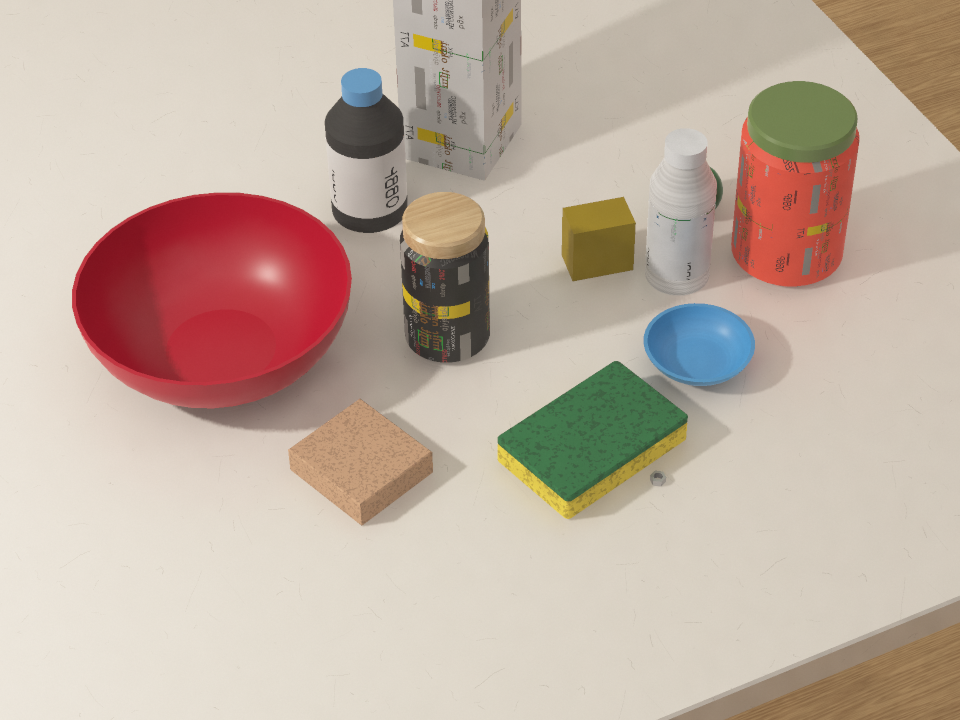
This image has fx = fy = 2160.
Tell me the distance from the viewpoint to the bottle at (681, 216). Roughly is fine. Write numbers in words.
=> One hundred fifty-five centimetres
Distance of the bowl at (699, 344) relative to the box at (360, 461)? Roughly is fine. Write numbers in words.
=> Twenty-seven centimetres
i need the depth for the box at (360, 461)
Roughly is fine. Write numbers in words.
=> One hundred forty-seven centimetres
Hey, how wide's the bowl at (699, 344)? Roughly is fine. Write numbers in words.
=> Eight centimetres
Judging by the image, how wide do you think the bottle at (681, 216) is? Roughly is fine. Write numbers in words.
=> Five centimetres
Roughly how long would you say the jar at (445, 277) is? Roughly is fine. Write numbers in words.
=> Thirteen centimetres
